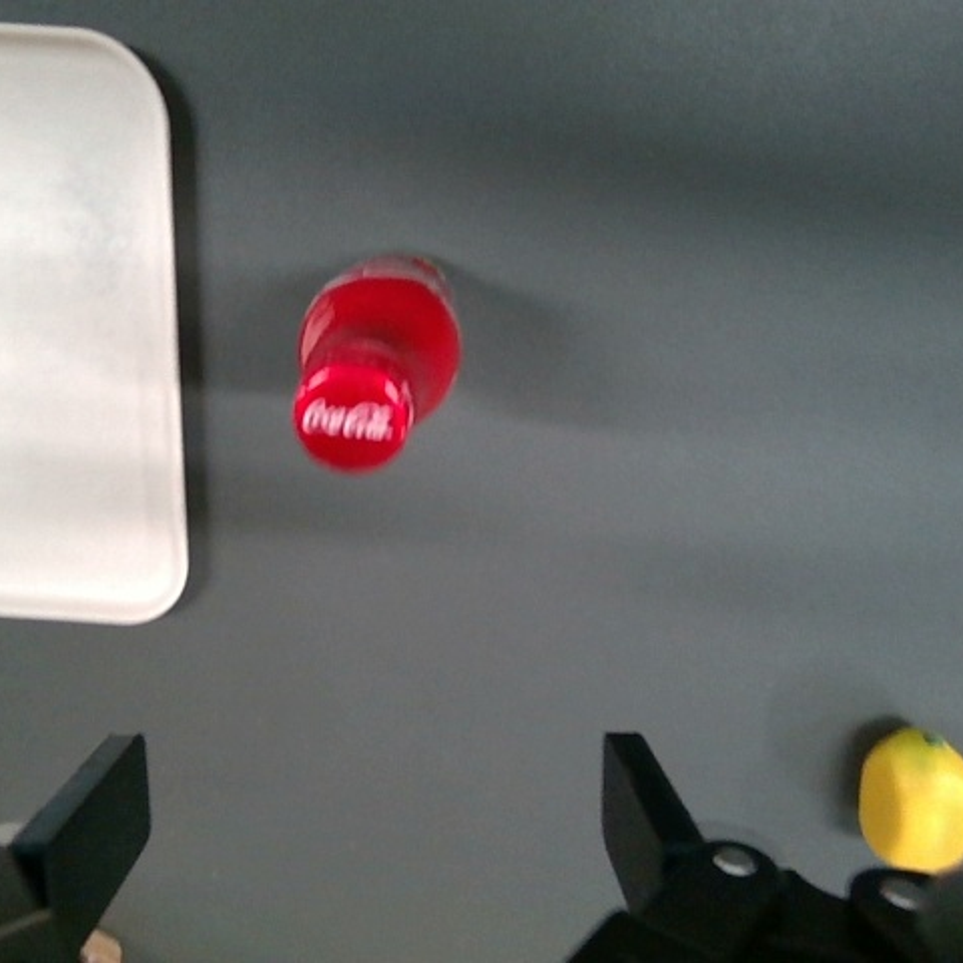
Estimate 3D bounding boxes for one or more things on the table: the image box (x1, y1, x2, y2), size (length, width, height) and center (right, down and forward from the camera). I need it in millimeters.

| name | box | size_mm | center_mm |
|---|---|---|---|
| red Coca-Cola bottle | [293, 257, 461, 471] | [41, 39, 182] | [-30, -54, 253] |

